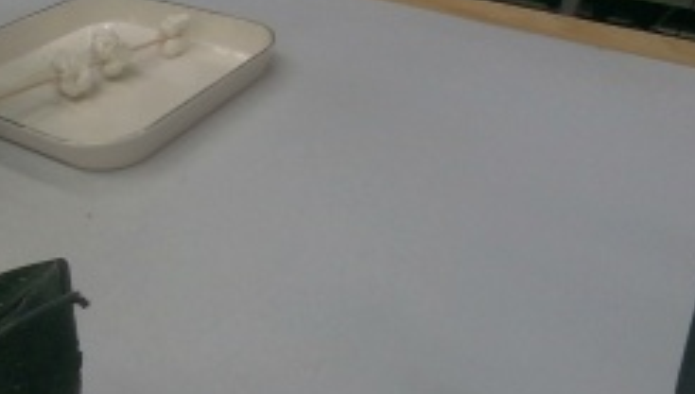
**Question:** How far away does the spot at column 285, row 1 sit from the point where this was shot?
**Answer:** Approximately 448mm.

**Question:** Estimate the distance from the camera to the spot at column 506, row 41.
**Answer:** Roughly 403mm from the viewpoint.

**Question:** is the spot at column 401, row 77 closer than 520mm to the camera
**Answer:** Yes.

